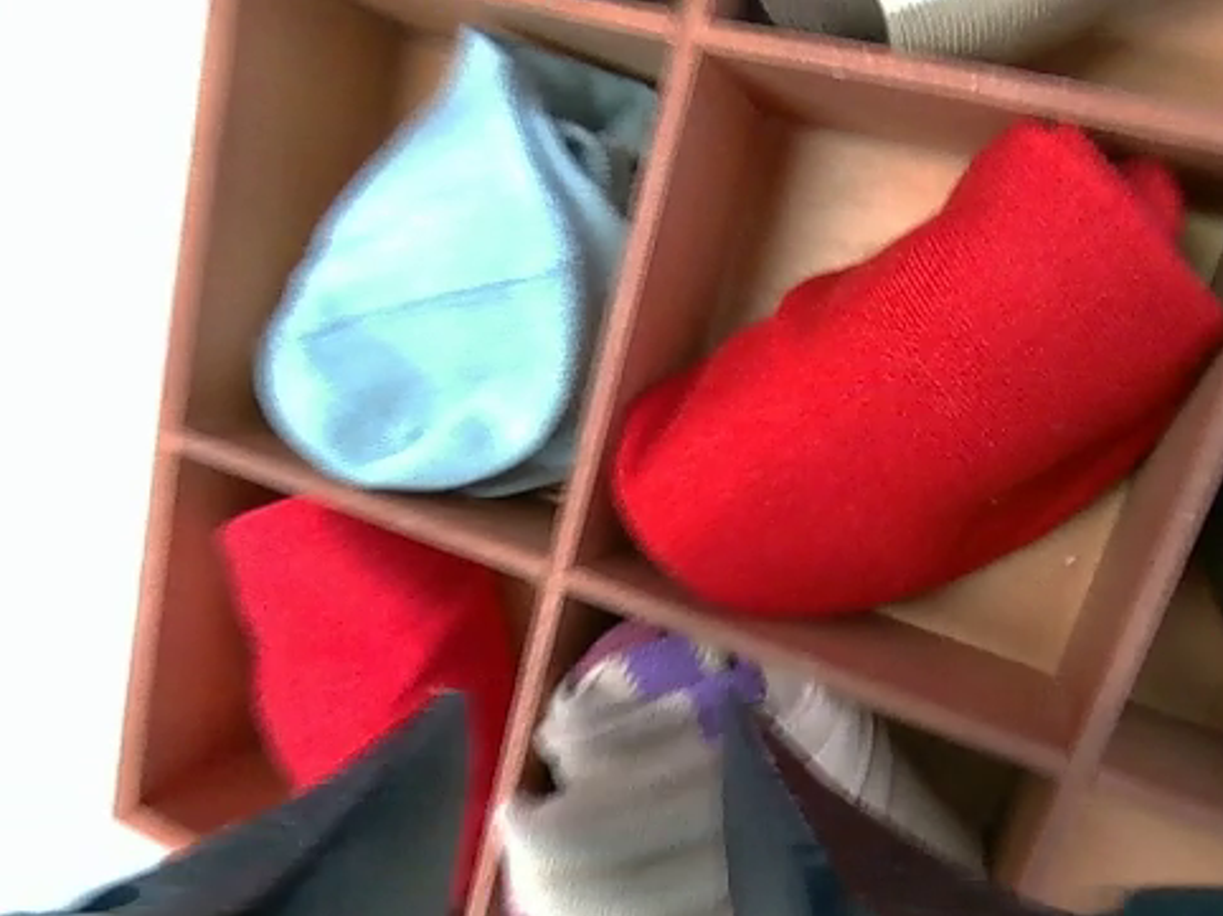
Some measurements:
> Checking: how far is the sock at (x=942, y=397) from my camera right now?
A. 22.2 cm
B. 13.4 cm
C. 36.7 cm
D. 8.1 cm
B.
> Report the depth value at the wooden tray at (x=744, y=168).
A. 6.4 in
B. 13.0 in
A.
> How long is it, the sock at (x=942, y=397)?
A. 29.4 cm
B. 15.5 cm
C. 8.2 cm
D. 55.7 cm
C.
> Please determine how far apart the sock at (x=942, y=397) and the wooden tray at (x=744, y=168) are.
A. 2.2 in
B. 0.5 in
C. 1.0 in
A.
